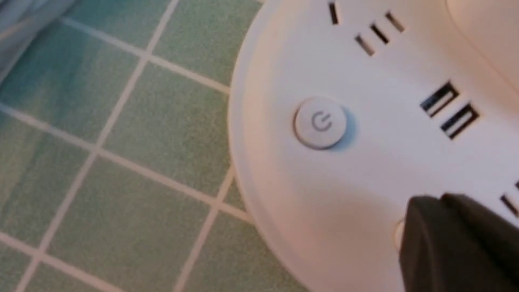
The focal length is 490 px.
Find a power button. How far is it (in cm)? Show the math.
Pixel: (321, 116)
Edges: (294, 123), (346, 123)
Size in pixels = 346 - 294 = 52 px
Physical size ≈ 1.5 cm
Distance = focal length · physical size / size in pixels = 490 · 1.5 / 52 = 14.1 cm
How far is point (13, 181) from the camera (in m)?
0.17
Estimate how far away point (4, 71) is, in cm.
17.2
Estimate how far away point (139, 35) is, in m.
0.18
